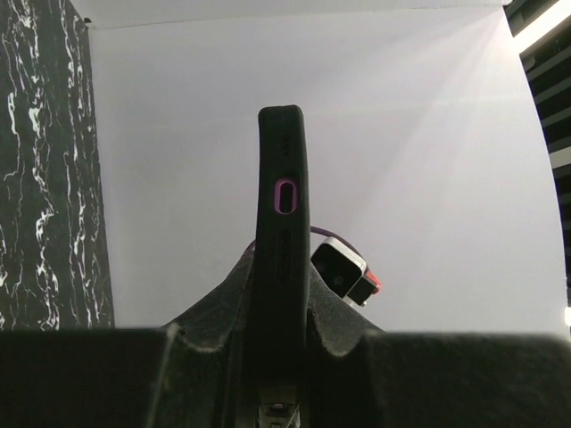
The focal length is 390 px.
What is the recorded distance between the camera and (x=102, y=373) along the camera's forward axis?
0.032 meters

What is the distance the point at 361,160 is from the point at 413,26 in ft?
1.111

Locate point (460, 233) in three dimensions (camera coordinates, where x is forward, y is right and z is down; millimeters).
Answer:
(811, 369, 41)

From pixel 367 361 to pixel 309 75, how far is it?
2.841 feet

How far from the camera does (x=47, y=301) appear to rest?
0.479 metres

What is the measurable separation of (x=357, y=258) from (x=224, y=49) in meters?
0.685

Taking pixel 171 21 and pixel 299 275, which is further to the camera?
pixel 171 21

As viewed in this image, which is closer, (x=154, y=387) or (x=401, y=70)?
(x=154, y=387)

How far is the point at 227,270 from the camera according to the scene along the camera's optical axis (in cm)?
78.2

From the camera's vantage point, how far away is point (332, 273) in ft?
1.037

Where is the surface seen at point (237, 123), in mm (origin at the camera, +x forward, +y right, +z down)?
(822, -102, -192)

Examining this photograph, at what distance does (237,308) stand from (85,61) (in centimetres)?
80.9

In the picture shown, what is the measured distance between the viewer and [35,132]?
507mm

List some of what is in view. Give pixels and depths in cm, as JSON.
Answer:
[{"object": "case", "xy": [282, 152], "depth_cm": 10.6}]

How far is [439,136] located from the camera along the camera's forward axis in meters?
0.833

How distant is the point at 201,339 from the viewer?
0.230 feet

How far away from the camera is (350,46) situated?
0.853 meters

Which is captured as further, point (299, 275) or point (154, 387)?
point (299, 275)
